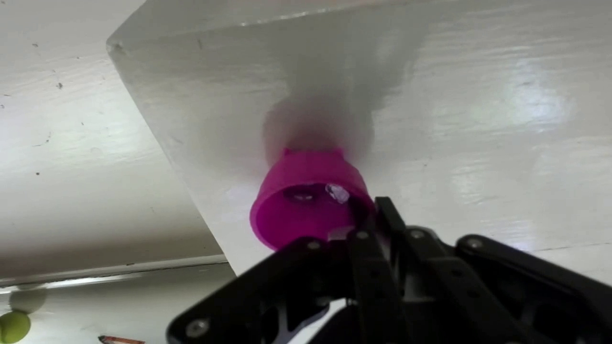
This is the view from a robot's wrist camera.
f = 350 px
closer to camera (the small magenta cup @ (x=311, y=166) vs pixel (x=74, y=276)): the small magenta cup @ (x=311, y=166)
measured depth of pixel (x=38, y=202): 51.2 centimeters
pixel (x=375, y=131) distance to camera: 17.1 centimeters
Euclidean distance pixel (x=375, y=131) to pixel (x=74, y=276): 70.6 centimeters
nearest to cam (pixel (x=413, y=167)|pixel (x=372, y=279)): pixel (x=372, y=279)
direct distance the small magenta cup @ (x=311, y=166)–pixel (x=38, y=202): 53.5 centimeters
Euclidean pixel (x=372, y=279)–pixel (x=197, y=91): 11.0 centimeters
